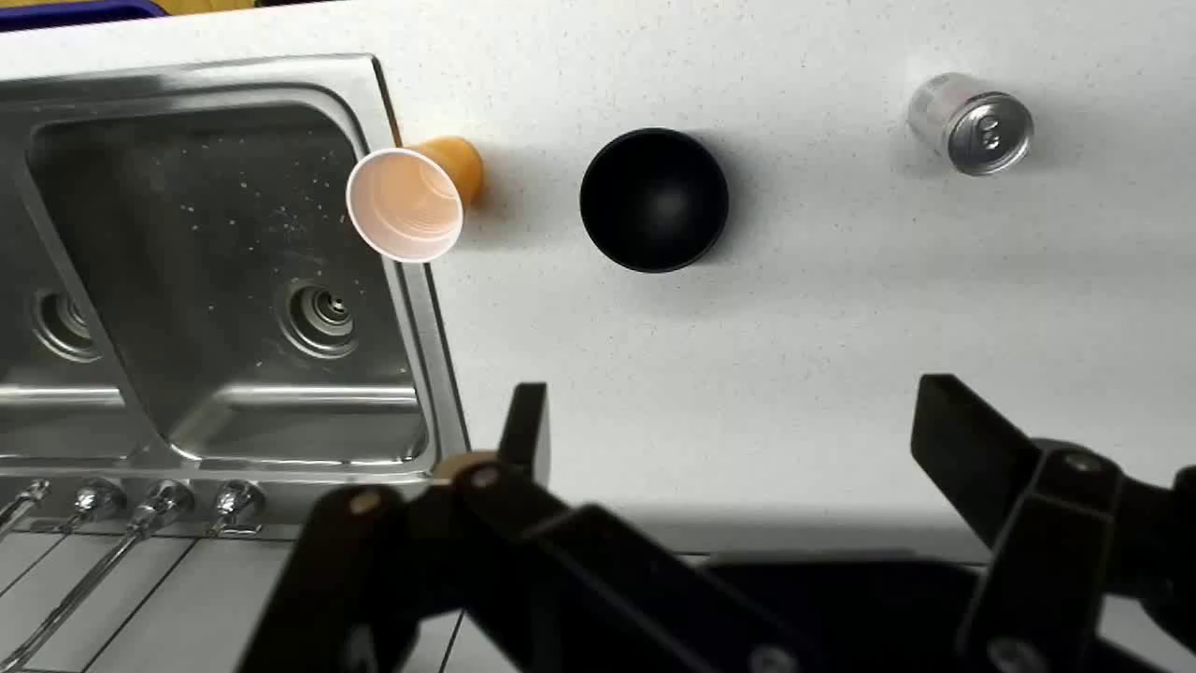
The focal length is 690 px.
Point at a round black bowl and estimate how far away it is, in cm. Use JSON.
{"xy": [654, 183], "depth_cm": 59.8}
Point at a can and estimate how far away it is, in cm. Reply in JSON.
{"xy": [969, 120], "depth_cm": 46.2}
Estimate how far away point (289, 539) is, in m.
0.892
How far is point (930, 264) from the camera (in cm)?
61.5
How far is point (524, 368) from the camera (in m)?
0.723
